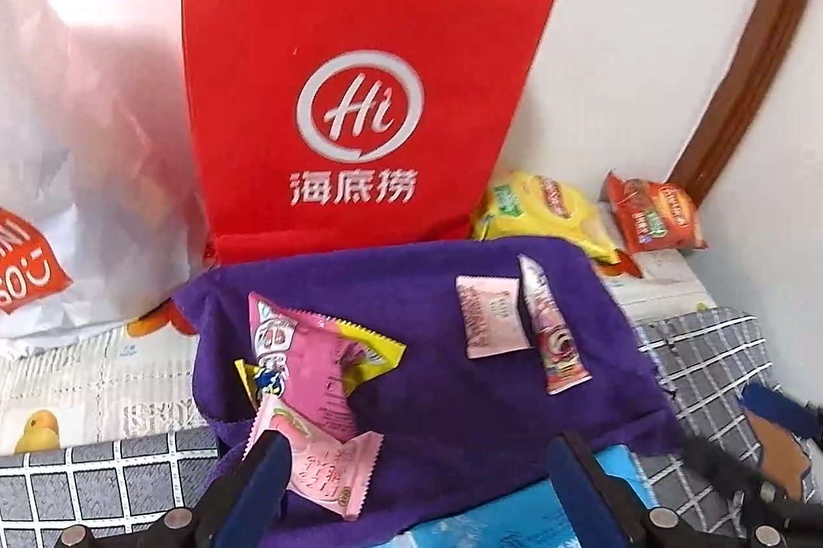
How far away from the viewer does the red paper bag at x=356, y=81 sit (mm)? 217 millimetres
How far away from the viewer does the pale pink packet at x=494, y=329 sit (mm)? 320 millimetres
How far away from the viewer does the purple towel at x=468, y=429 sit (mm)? 279 millimetres
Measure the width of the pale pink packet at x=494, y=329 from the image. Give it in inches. 1.8 inches
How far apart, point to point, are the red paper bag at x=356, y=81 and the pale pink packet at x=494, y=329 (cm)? 21.3 centimetres
